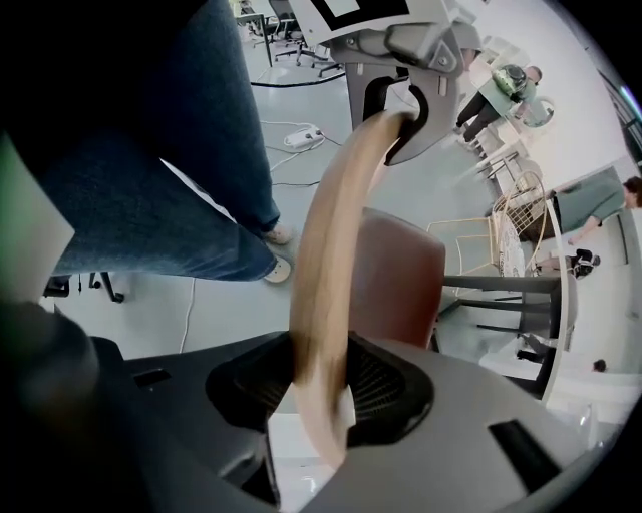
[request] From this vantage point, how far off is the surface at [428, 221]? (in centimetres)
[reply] 95.0
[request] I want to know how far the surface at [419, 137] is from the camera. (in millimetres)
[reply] 97
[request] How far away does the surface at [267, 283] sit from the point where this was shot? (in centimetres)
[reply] 70.9
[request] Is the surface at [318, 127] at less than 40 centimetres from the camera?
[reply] No.
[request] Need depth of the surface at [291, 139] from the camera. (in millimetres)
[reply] 837
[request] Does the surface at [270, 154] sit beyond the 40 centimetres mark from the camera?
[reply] Yes.
